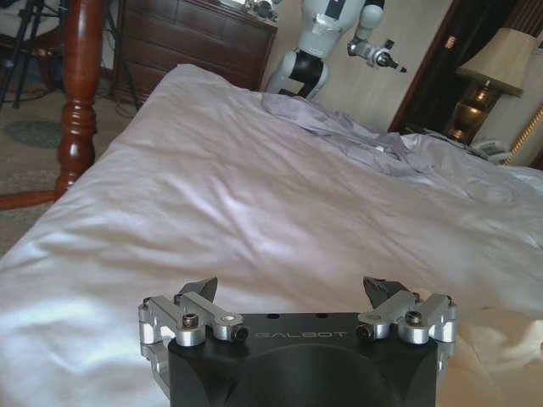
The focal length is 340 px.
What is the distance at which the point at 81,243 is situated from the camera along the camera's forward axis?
34.5cm

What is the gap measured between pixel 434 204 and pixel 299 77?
1.216 metres

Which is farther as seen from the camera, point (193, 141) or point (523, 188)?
point (523, 188)

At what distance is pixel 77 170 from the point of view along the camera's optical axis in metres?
1.054

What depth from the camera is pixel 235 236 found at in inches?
18.00

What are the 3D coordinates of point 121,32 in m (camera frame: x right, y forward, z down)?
(-1.131, 2.475, -1.312)

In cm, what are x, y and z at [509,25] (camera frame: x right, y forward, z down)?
(171.6, 241.4, -132.6)

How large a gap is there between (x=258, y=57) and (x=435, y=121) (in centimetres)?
195.4

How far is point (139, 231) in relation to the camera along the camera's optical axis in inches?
15.34

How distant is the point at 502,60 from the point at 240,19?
1.830 meters

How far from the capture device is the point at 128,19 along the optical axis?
2435mm

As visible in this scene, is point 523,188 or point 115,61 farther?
point 115,61

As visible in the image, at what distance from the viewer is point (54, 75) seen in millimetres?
2414

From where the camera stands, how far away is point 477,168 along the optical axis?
4.157ft

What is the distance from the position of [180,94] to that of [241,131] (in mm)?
263

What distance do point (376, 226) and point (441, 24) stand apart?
3.437m

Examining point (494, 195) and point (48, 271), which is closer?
point (48, 271)

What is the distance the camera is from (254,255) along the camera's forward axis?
44.5 cm

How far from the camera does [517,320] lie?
422 millimetres

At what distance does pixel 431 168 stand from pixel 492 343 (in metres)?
0.770

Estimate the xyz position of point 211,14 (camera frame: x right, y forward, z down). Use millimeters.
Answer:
(-465, 2508, -1462)

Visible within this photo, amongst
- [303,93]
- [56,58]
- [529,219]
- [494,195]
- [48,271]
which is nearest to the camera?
[48,271]

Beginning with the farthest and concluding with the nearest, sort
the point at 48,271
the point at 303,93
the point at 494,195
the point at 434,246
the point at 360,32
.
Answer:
the point at 303,93 > the point at 360,32 > the point at 494,195 > the point at 434,246 > the point at 48,271
